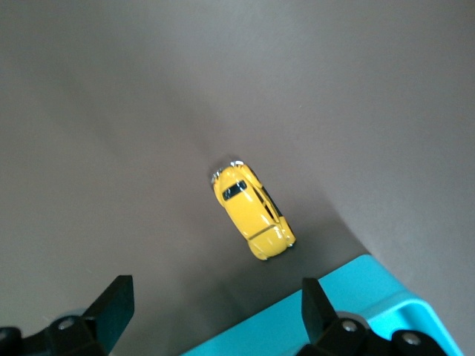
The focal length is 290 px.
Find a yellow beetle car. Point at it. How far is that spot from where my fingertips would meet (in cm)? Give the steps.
Where the fingertips would meet: at (220, 283), depth ≈ 16.4 cm
Yellow beetle car: at (240, 192), depth ≈ 28.1 cm
Ahead = object depth - fingertip depth = 28.1 - 16.4 = 11.7 cm
Right of the fingertips ≈ 1.2 cm
Down from the fingertips ≈ -4.7 cm
Straight-line distance = √(ahead² + right² + down²) = √(11.7² + 1.2² + (-4.7)²) = 12.7 cm
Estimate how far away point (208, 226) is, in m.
0.325
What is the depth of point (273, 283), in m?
0.333
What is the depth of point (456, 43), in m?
0.267
